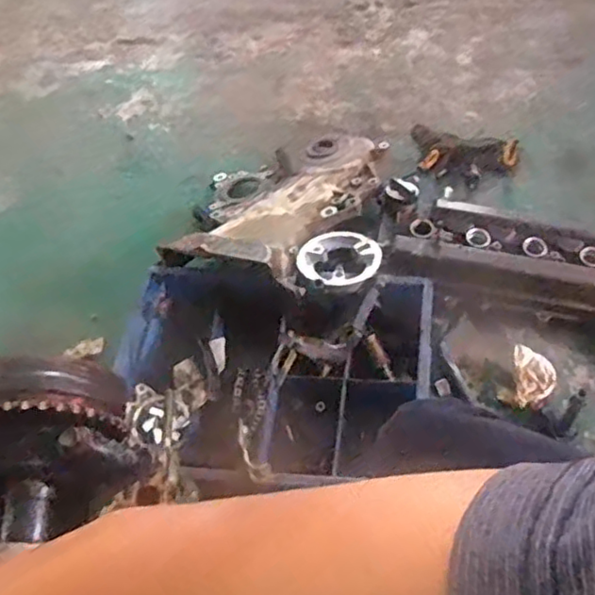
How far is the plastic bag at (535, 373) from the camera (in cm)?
93.2
